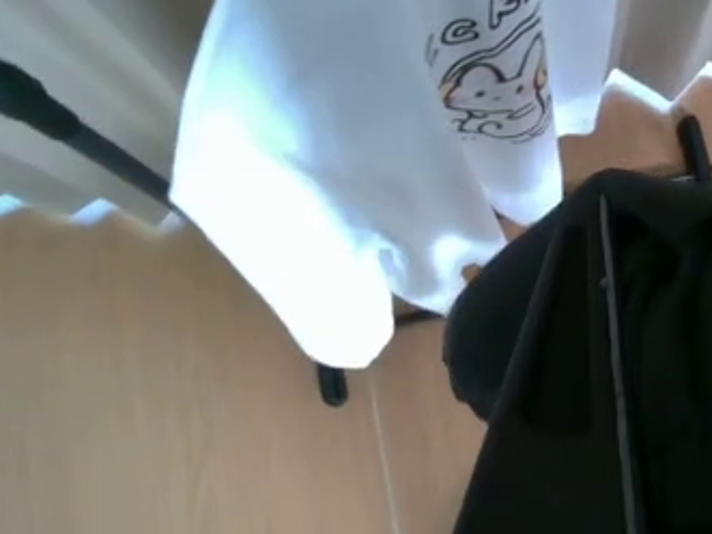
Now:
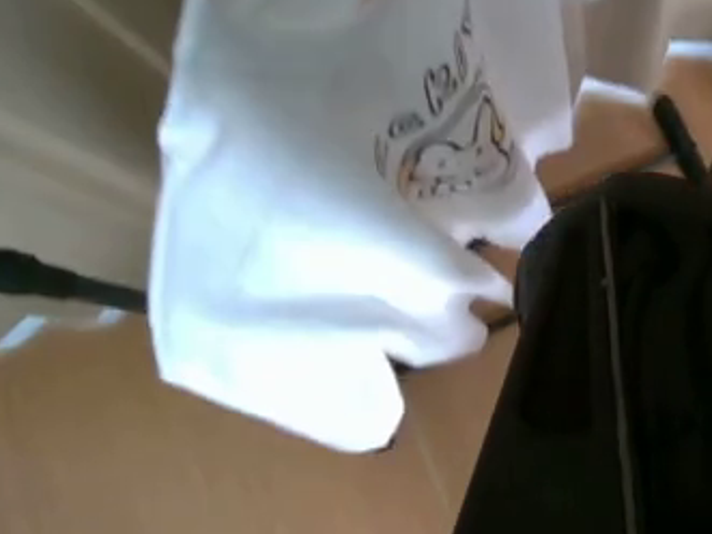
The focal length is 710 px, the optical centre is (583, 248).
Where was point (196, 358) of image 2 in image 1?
[209, 186]
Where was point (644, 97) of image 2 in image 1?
[669, 109]
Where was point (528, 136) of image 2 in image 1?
[560, 101]
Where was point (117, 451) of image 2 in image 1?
[62, 352]
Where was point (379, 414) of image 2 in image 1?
[363, 330]
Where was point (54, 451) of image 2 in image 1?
out of view
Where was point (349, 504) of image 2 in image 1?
[290, 455]
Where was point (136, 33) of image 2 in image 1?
out of view
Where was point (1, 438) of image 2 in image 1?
out of view
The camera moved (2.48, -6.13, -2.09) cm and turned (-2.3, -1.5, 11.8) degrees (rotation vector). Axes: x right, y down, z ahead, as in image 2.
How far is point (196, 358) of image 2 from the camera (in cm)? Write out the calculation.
Same point in image 1: (209, 186)
Lens distortion: small
Corrected for the turn = (209, 186) rotated by (2.3, 1.5, -11.8) degrees = (224, 234)
Disparity in y = 234 − 358 = -124 px
Pixels from centre = 234 − 248 = -14 px
Depth = (focal length × move down − pixels from centre × move ahead) ÷ disparity = (710 × (-6.13) − (-14) × (-2.09)) ÷ (-124) = (-4352.3 − 29.26) ÷ (-124) = -4381.56 ÷ (-124) = 35.3 cm
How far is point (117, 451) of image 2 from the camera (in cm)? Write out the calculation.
Same point in image 1: (62, 352)
Lens distortion: too large to triangulate
Depth by eye ≈ 131.5 cm
